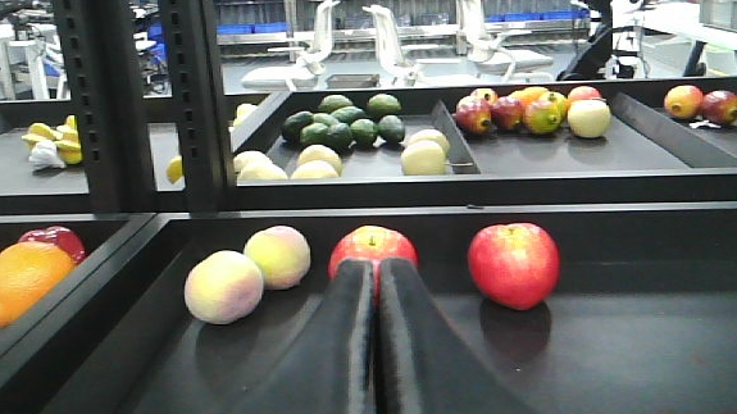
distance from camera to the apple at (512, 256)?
~67.1 centimeters
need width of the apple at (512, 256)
~9.5 centimeters
